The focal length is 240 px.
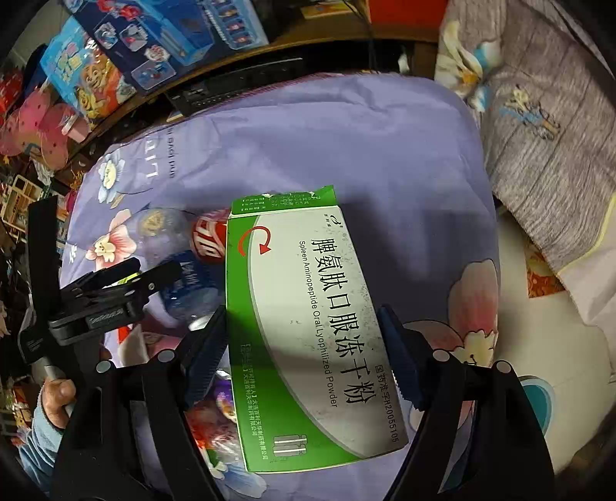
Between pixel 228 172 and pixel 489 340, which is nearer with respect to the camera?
pixel 489 340

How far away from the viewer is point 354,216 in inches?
8.64

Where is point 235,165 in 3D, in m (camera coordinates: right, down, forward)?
(-0.086, -0.103, 0.274)

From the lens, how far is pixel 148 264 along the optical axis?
280mm

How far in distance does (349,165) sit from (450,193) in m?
0.105

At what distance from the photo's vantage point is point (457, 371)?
0.060 m

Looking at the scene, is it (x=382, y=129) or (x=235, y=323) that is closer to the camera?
(x=235, y=323)

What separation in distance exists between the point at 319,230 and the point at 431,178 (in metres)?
0.140

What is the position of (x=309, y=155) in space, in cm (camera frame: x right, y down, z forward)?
(0.5, -10.3, 24.8)

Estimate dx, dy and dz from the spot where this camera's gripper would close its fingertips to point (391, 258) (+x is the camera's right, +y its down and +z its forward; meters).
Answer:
(0.074, -0.028, 0.067)

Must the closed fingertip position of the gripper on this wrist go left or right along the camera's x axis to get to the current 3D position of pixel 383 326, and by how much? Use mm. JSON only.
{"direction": "right", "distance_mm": 35}

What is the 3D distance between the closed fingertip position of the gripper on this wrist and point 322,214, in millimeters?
58

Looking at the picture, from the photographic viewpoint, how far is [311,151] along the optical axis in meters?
0.248

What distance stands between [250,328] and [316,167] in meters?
0.191

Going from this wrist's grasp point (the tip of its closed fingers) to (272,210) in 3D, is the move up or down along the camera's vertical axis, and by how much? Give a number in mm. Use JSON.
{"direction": "up", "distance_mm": 59}

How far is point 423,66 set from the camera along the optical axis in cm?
36.0

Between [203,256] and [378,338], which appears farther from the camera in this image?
[203,256]

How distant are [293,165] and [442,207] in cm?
16.2

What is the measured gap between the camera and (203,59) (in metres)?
0.395

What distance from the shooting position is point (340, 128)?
23.9cm

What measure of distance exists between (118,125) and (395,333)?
1.119m

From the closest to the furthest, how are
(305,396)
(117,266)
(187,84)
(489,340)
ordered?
(305,396) → (489,340) → (117,266) → (187,84)

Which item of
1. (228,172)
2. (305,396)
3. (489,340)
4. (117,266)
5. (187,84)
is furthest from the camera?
(187,84)

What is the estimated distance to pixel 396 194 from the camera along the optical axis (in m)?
0.207

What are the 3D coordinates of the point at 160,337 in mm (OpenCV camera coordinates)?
(-169, 104, 225)

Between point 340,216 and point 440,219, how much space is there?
4.36 inches

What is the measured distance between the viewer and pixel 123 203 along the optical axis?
345 millimetres
